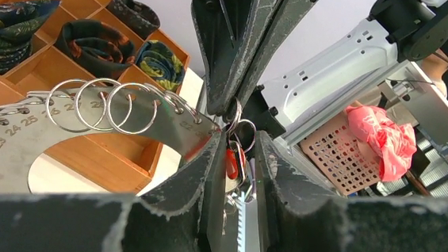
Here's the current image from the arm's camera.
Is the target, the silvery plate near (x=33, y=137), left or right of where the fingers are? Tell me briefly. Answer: Relative to the gripper, the silvery plate near (x=33, y=137) is on the left.
